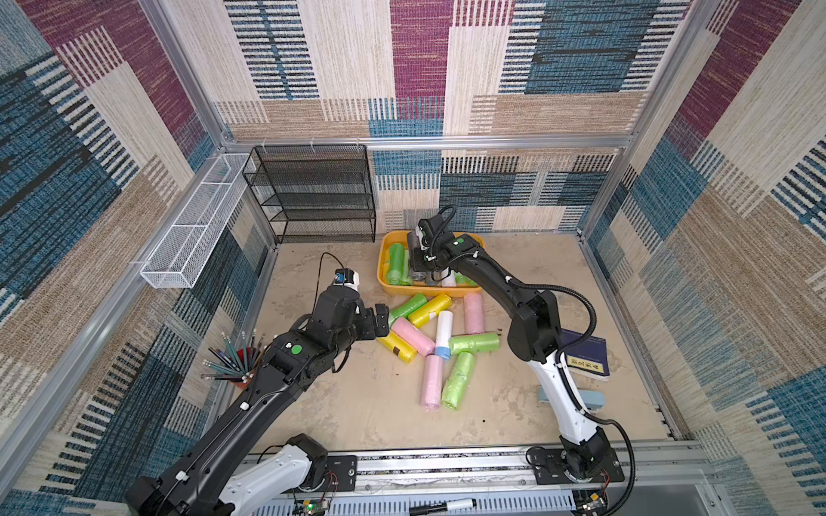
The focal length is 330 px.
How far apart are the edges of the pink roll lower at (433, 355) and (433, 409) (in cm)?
14.3
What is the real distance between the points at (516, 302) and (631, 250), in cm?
62.4
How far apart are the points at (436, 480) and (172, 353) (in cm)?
67.8
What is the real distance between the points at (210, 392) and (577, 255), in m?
1.25
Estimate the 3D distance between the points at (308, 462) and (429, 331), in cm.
46.0
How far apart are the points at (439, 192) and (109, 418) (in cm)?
99.2
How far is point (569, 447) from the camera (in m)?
0.68
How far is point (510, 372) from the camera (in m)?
0.90
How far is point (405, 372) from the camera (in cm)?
90.4
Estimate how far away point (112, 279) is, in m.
0.61
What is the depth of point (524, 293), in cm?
63.9
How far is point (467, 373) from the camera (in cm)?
86.1
